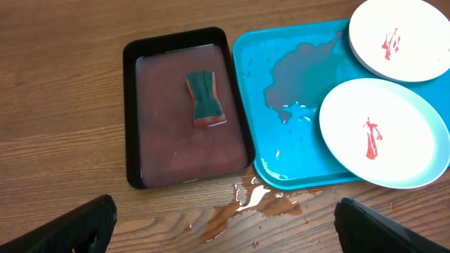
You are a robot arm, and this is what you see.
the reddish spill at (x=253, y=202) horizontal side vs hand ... right
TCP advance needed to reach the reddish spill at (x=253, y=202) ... 18 cm
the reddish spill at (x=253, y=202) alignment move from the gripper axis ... right 4 cm; down 18 cm
